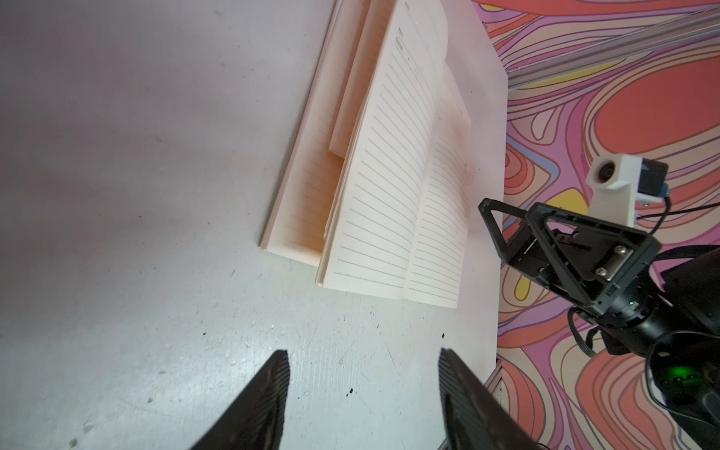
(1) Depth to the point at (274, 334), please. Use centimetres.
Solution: 17.7 centimetres.
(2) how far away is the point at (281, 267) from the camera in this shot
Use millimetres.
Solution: 179 millimetres.
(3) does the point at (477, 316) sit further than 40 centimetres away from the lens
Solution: Yes.
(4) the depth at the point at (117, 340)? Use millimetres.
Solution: 117 millimetres.
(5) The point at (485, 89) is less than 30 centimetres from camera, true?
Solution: No.
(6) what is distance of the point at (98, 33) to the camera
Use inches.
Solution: 4.3 inches.
